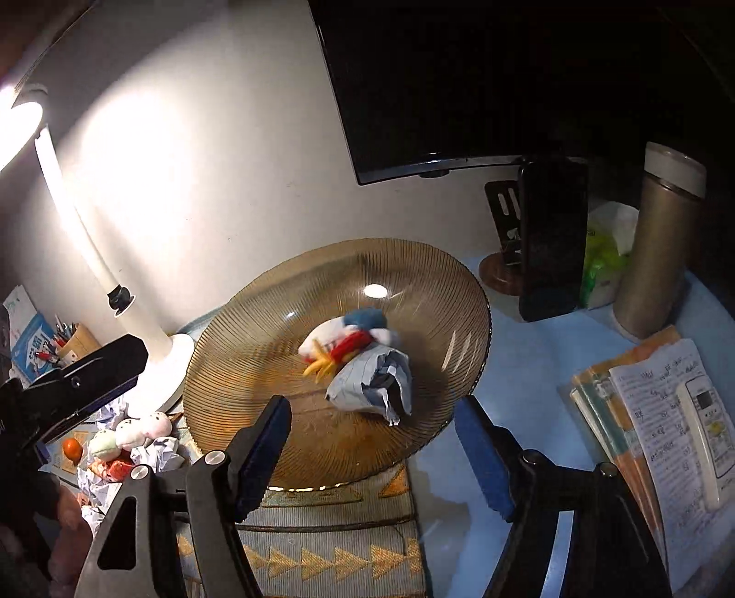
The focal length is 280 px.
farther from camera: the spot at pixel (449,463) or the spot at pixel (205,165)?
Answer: The spot at pixel (205,165).
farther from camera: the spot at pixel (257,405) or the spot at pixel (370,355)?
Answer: The spot at pixel (257,405).
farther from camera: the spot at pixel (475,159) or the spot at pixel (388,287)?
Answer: The spot at pixel (388,287).
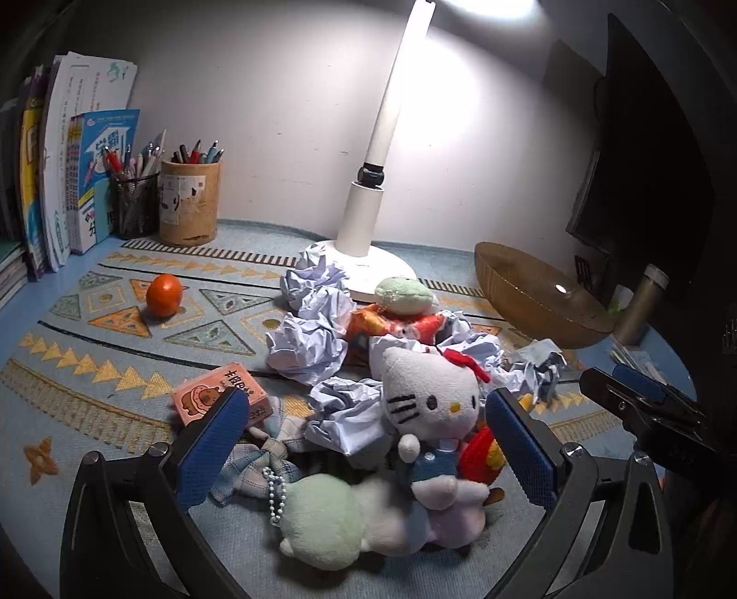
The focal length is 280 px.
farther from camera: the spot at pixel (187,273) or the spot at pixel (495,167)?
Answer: The spot at pixel (495,167).
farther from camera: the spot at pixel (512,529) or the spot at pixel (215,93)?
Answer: The spot at pixel (215,93).
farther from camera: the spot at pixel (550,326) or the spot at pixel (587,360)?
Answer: The spot at pixel (587,360).
